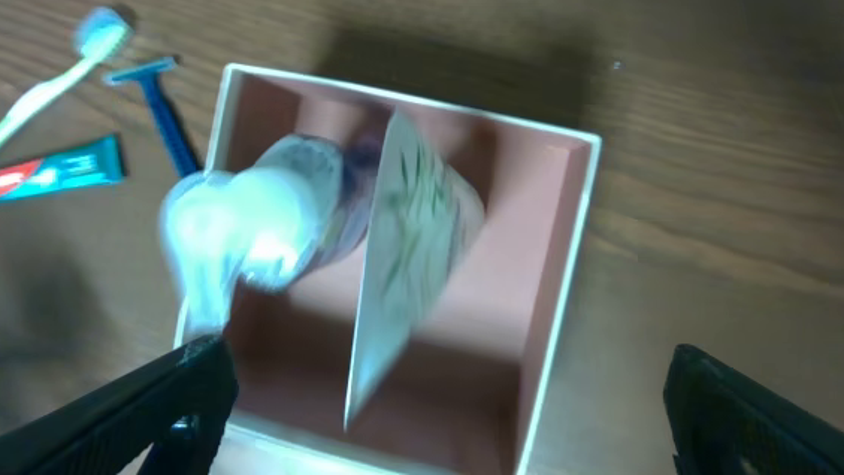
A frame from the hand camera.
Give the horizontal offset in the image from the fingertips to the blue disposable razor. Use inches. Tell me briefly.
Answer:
Something like 8.6 in left.
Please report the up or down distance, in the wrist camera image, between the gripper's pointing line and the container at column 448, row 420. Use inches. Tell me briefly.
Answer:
About 7.2 in down.
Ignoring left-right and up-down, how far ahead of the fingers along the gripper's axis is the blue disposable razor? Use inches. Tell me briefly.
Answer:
About 11.0 in along the axis.
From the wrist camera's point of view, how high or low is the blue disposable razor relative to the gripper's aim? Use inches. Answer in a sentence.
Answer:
The blue disposable razor is 0.5 in up.
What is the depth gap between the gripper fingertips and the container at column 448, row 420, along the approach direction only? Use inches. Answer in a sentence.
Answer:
I'd say 6.0 in.
